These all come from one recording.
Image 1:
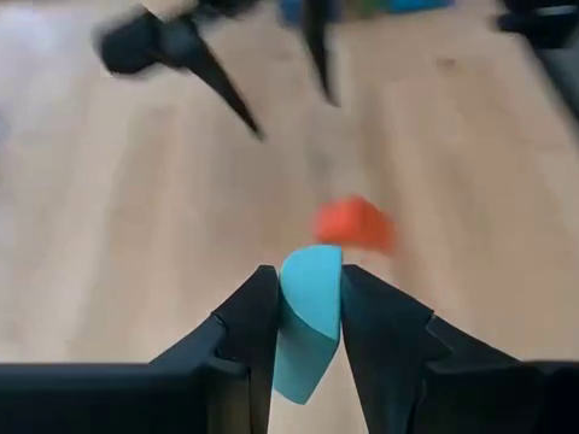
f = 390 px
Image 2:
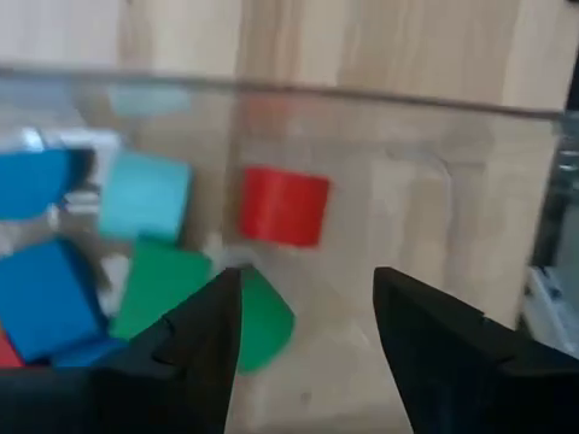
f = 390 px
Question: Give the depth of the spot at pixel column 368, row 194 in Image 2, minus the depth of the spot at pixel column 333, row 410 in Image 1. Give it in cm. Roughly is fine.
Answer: -5 cm

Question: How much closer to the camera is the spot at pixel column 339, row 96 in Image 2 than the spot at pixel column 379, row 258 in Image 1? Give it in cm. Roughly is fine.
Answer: 12 cm

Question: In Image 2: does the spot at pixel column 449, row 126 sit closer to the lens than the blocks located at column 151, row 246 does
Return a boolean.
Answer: False

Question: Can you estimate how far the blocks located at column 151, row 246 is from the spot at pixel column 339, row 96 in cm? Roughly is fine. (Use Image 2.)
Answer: About 11 cm

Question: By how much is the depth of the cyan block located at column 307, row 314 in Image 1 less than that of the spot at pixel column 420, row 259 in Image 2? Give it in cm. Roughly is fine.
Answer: 12 cm

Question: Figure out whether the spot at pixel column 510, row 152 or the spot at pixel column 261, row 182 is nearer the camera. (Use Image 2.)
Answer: The spot at pixel column 261, row 182

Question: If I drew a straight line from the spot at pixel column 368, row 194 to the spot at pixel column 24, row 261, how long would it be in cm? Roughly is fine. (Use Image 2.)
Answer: About 15 cm

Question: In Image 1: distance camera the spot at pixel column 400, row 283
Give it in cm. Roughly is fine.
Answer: About 29 cm

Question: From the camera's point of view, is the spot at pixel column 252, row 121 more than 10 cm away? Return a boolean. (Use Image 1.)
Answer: True

